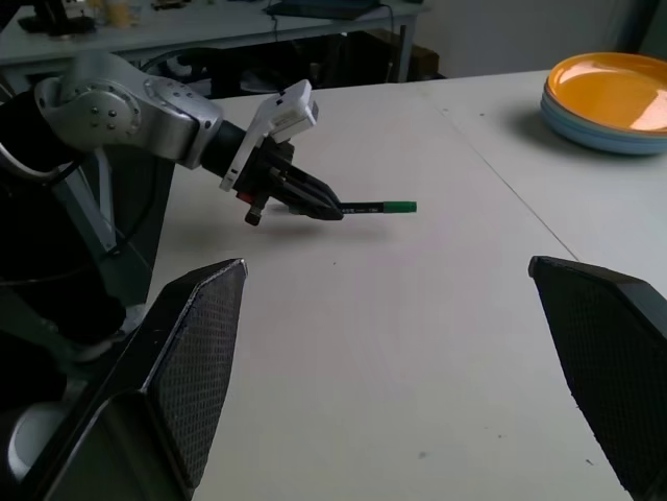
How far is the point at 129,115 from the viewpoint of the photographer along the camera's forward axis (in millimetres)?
297

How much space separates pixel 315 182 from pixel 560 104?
34.9 cm

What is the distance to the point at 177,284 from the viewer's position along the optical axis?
78mm

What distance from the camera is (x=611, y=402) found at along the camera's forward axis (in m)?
0.073

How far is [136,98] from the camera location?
295 mm

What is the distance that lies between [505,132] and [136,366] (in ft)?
1.897

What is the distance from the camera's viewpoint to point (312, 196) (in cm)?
35.6

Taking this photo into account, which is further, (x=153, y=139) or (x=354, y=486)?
(x=153, y=139)

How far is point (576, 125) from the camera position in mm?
493

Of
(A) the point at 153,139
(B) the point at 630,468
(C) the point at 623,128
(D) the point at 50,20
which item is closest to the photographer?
(B) the point at 630,468

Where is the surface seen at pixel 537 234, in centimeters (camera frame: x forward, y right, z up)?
(39.3, 20.1, 1.5)

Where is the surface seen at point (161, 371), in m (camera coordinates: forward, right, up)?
(0.061, -0.025, -0.018)

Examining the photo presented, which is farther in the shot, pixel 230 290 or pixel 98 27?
pixel 98 27

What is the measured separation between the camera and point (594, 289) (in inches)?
3.07

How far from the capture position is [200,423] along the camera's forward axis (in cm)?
7.0

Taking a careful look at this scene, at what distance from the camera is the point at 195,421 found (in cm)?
6.8

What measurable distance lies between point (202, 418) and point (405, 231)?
34.0 cm

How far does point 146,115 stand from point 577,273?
1.003ft

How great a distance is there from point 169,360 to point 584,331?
7.8 centimetres

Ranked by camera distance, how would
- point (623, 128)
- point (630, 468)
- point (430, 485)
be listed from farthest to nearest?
point (623, 128) → point (430, 485) → point (630, 468)

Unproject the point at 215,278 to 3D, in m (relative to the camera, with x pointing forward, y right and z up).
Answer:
(0.080, -0.022, -0.005)

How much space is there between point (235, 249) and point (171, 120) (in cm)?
12.8

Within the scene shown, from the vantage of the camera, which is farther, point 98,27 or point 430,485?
point 98,27
